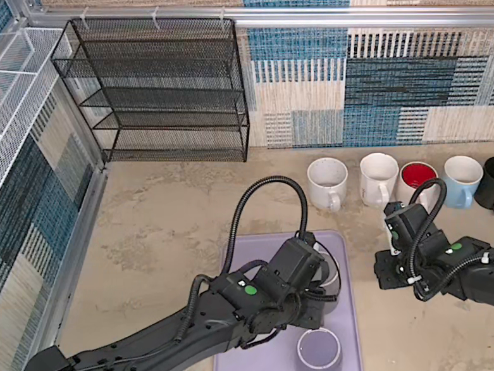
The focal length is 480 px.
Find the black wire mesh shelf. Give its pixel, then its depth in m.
(148, 89), 1.121 m
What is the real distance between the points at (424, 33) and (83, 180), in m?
0.893
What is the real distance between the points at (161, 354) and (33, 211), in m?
0.669
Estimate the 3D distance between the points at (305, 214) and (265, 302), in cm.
18.2
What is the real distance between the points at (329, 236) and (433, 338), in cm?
30.2
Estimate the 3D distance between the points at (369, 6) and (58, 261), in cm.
87.6
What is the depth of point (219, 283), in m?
0.595
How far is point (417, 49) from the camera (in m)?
1.062
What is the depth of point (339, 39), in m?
1.037
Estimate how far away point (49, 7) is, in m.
0.950
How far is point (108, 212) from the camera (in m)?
1.117
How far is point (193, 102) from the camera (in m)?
1.160
